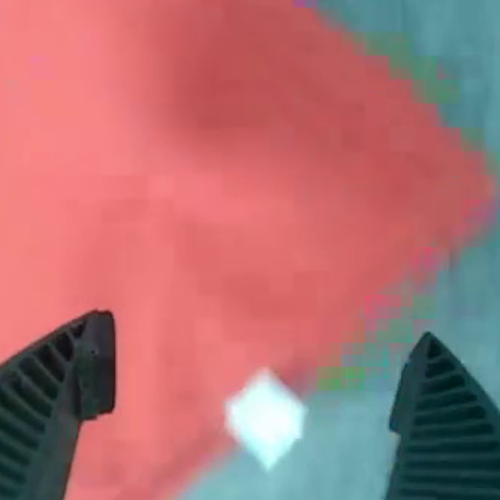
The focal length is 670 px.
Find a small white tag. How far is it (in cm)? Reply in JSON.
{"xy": [267, 416], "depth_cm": 20.3}
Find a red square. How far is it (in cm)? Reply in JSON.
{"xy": [119, 193], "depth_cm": 19.8}
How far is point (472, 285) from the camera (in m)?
0.19
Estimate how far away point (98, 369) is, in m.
0.12
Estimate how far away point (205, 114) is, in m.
0.19
